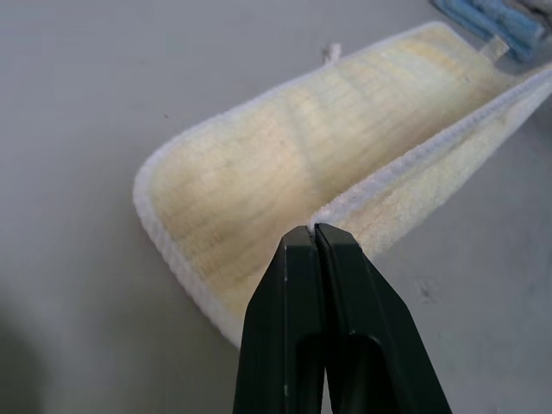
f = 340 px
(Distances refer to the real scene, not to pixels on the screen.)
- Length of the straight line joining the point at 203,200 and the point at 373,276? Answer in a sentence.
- I get 0.140m.
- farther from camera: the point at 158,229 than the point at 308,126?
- No.
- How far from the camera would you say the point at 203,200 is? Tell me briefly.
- Close to 0.195m.
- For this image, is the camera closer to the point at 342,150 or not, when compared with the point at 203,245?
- No.
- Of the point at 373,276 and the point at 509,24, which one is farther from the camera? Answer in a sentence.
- I'd go with the point at 509,24.
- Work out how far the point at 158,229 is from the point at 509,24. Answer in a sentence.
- I get 0.549m.
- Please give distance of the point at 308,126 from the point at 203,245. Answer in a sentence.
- It comes to 0.117m.
